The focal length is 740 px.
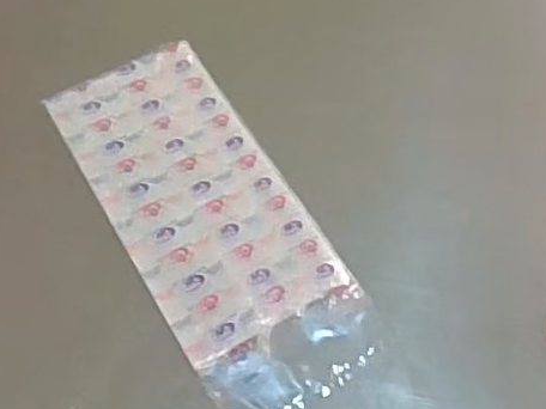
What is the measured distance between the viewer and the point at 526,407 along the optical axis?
609 millimetres

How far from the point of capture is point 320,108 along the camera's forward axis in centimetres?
85.2

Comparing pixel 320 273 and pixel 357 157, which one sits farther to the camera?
pixel 357 157

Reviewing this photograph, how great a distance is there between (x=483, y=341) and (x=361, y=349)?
110 millimetres

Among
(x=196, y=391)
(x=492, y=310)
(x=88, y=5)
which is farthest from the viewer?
(x=88, y=5)

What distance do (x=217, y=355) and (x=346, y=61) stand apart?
399 millimetres

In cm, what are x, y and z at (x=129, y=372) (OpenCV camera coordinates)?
(-11.4, 13.4, 61.3)

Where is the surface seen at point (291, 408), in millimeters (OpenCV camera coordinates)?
(15, 161, 601)

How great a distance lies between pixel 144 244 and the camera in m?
0.658

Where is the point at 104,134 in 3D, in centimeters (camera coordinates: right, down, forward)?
(-16.0, -6.8, 71.0)

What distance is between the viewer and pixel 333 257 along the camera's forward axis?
0.656 meters

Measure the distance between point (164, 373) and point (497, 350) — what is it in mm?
281

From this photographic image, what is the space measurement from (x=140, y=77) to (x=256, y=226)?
0.667 ft

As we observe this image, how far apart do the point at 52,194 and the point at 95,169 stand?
0.044m

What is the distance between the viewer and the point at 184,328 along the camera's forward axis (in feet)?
2.050

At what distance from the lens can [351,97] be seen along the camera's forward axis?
0.856 m

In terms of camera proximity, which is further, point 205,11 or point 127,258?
point 205,11

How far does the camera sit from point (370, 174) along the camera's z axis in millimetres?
859

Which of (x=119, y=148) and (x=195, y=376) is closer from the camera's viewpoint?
(x=195, y=376)

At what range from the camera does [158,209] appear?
0.675 m

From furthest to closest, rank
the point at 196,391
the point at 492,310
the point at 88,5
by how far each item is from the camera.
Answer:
1. the point at 88,5
2. the point at 492,310
3. the point at 196,391

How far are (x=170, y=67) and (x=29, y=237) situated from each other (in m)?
0.217

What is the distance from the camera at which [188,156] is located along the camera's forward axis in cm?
70.4
